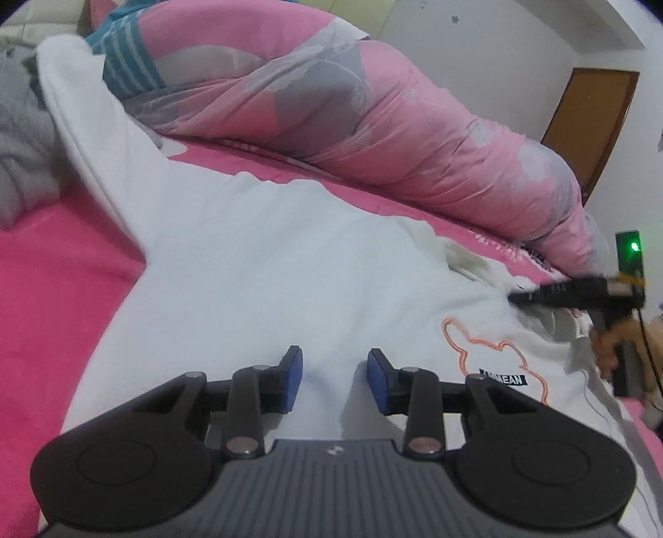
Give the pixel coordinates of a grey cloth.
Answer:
[20,145]

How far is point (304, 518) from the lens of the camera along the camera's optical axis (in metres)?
0.041

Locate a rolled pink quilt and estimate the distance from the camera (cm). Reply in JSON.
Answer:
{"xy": [373, 124], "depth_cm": 40.1}

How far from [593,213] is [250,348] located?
7.273 ft

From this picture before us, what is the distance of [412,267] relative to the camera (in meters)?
0.259

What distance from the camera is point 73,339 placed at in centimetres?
10.4

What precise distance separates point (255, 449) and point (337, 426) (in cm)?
7.7

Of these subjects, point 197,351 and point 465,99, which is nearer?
point 197,351

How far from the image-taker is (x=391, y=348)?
186 millimetres

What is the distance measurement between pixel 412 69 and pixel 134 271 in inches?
21.46

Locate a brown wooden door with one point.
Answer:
[592, 120]

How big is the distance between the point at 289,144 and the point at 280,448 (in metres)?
0.446

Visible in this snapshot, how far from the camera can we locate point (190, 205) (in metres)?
0.232

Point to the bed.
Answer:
[62, 269]

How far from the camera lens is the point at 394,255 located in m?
0.259

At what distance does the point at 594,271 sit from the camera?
2.340ft

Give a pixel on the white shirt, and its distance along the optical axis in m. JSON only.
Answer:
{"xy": [269, 269], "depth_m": 0.198}

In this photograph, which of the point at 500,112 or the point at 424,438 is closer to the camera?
the point at 424,438

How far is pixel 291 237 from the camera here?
0.753 ft

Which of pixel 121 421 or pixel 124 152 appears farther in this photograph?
pixel 124 152

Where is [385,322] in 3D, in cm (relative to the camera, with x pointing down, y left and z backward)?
(2.6, -3.4, -20.0)

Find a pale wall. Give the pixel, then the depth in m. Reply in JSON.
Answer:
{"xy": [497, 49], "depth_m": 1.698}

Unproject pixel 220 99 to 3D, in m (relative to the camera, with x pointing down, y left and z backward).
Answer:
(-0.256, 0.158, -0.354)
